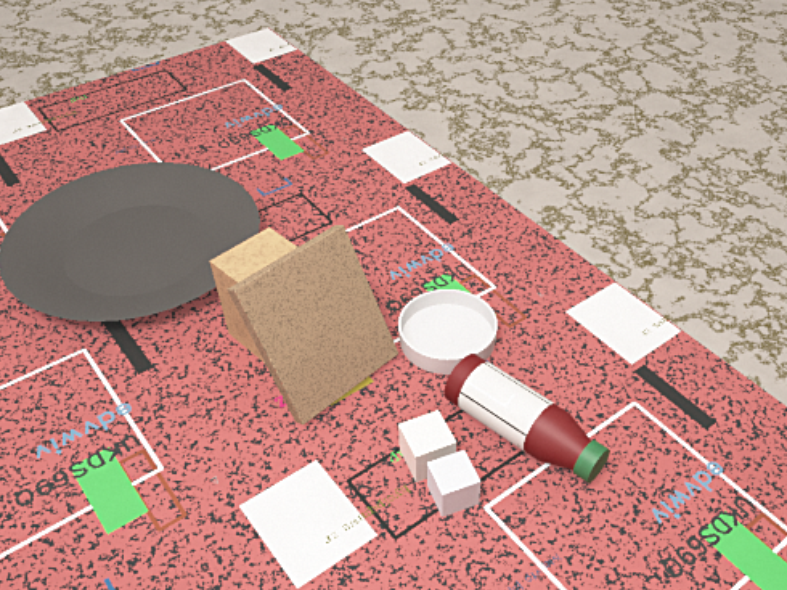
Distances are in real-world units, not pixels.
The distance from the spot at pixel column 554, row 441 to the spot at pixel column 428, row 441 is 0.095 m.
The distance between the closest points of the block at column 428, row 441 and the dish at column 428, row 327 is 0.065 m.
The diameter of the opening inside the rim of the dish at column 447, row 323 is 0.083 m.
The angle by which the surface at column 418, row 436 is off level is 0 degrees.
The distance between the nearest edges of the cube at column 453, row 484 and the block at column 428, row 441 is 0.006 m.
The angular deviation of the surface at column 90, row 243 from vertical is 90 degrees.
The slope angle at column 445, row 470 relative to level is 0 degrees.
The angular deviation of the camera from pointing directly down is 47 degrees.
